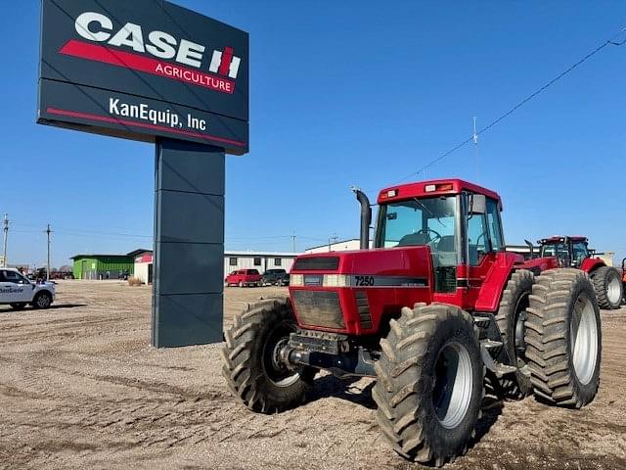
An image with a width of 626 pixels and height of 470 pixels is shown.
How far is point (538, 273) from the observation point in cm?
765

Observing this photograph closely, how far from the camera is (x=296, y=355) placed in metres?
5.72

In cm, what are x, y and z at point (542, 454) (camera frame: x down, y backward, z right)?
(202, -474, 211)

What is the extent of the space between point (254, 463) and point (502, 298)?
11.7 ft

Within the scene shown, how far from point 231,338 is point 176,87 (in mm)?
7665

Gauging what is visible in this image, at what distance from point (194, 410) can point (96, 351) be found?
18.2 feet

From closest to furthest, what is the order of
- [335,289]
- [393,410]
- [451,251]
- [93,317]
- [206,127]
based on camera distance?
1. [393,410]
2. [335,289]
3. [451,251]
4. [206,127]
5. [93,317]

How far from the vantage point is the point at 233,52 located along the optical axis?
12.8 m

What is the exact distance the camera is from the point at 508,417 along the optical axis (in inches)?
229

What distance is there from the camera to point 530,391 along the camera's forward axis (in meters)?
6.67

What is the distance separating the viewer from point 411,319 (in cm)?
464

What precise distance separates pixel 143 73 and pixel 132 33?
843mm

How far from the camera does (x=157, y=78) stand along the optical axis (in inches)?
451

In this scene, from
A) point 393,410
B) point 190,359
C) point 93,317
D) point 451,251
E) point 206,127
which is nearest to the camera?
point 393,410

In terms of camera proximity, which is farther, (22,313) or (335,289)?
(22,313)

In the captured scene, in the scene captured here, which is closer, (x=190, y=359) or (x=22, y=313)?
(x=190, y=359)

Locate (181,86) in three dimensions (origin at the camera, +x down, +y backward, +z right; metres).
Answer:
(-3.40, -11.82, -3.02)

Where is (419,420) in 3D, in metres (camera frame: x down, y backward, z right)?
(1.54, -4.27, 0.88)

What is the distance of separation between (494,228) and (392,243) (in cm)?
151

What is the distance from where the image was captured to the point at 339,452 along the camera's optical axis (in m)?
4.84

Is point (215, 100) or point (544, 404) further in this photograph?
point (215, 100)

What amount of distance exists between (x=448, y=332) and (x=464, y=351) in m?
0.47

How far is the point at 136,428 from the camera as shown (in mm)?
5684
